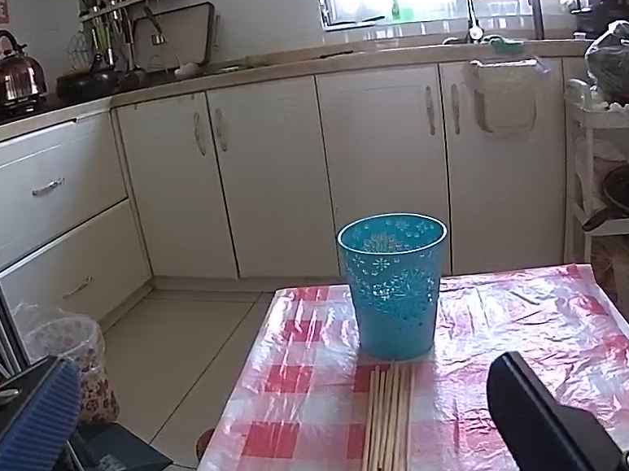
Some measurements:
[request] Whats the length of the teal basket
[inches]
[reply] 7.6 inches
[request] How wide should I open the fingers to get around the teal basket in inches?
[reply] 4.3 inches
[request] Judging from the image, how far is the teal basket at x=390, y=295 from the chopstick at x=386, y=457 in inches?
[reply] 7.7 inches
